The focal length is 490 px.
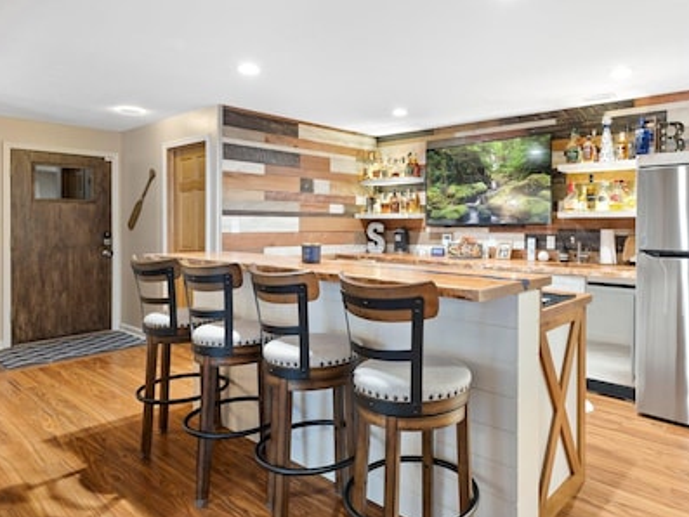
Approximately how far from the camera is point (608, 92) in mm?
3563

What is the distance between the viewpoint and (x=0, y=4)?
2707 mm

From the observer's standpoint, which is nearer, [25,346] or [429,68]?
[429,68]

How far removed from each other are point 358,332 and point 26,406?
2720 millimetres

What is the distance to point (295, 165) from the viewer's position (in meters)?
5.12

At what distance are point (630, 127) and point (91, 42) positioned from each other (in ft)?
12.8

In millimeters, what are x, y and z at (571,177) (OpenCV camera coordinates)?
(2064, -729, 4168)

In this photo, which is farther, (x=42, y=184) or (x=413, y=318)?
(x=42, y=184)

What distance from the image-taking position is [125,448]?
3.06m

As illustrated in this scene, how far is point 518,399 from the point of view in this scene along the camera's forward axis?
5.71ft

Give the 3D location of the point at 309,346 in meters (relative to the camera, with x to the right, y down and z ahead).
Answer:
(-0.12, 0.35, 2.06)

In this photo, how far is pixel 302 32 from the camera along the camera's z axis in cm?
276

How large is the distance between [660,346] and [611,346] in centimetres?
43

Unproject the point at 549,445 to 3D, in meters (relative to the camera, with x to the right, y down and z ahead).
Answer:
(0.86, 0.78, 2.01)

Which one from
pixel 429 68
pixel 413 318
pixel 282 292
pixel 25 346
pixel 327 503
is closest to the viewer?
pixel 413 318

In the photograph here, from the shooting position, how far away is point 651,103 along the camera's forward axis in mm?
3595

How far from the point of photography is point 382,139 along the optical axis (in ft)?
19.1

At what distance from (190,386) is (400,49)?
2.91 metres

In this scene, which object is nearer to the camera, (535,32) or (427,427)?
(427,427)

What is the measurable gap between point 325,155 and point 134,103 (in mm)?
1814

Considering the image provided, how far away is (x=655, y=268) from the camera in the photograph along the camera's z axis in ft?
9.60

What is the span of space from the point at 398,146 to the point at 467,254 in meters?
1.69

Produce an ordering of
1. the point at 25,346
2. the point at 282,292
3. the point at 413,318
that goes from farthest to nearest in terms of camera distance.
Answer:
the point at 25,346, the point at 282,292, the point at 413,318
